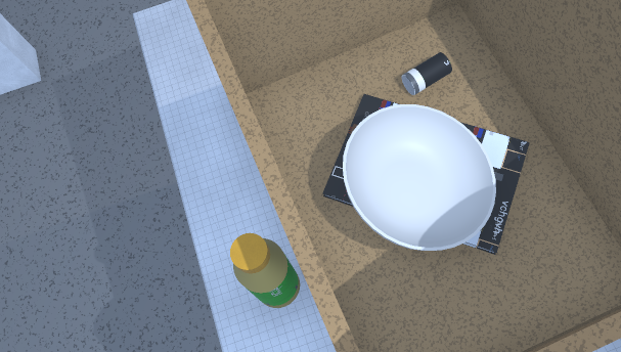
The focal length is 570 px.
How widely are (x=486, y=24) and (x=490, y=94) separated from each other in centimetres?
7.8

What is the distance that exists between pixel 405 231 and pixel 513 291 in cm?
11.9

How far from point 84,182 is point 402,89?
1.086 metres

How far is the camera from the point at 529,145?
0.598 meters

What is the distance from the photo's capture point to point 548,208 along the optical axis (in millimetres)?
571

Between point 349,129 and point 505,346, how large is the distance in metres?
0.269

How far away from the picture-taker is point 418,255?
0.568 m

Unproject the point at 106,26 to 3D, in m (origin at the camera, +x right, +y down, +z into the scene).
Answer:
(-0.583, -0.429, 1.662)

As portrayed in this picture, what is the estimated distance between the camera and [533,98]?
23.40 inches

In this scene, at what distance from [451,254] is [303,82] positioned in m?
0.256

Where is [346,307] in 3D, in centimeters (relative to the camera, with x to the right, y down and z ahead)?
(3.6, 12.9, 55.7)

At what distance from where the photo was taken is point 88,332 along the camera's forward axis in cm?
132.9

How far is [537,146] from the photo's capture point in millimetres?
597

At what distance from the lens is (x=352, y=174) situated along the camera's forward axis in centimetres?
55.2

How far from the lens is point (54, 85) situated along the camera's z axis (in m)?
1.604

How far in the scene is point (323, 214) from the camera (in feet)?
1.956

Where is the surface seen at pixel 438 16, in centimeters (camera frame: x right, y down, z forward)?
(15.1, -18.7, 67.2)
